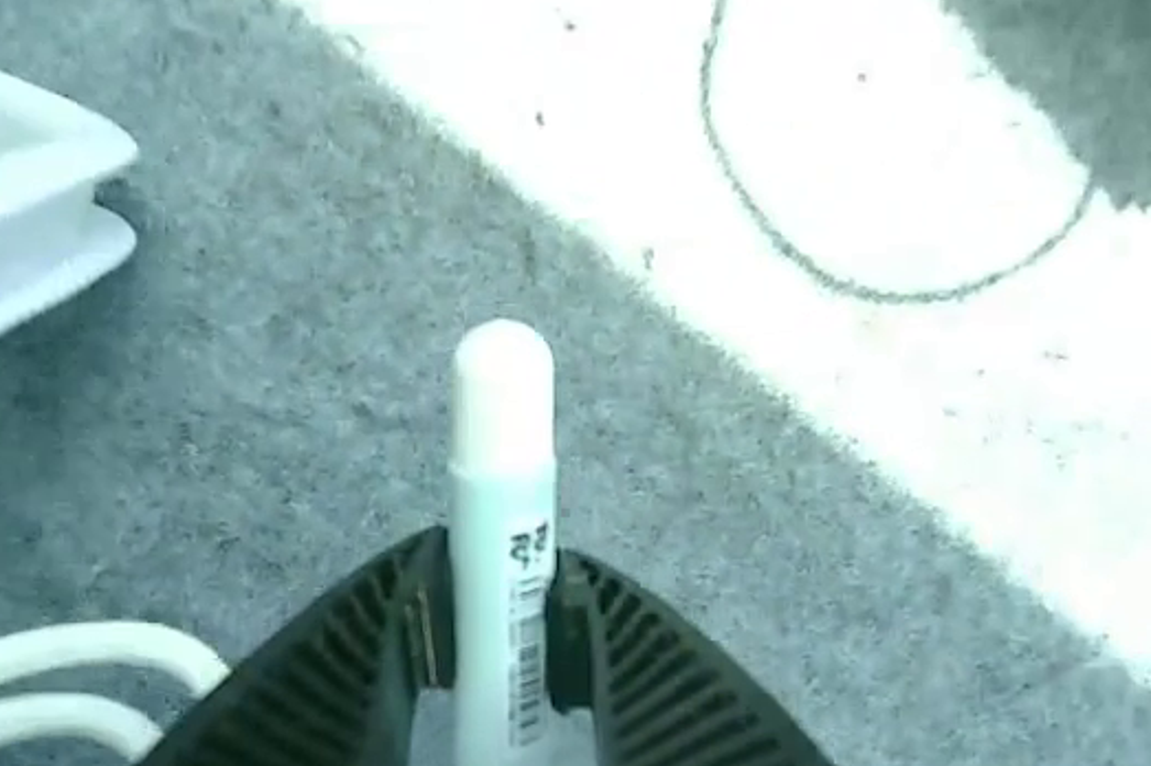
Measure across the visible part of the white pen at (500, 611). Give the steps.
True size ~ 1.1 cm
Endpoints: (454, 611), (544, 611)
Size in the image = 544 - 454 = 90 px
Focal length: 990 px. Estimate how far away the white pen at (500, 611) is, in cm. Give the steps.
Depth = focal length * true size / size in the image = 990 * 1.1 / 90 = 12.1 cm
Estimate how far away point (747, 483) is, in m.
0.216
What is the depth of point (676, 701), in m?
0.099
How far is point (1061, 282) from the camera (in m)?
0.220
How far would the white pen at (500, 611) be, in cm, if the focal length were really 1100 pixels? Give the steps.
Depth = focal length * true size / size in the image = 1100 * 1.1 / 90 = 13.4 cm
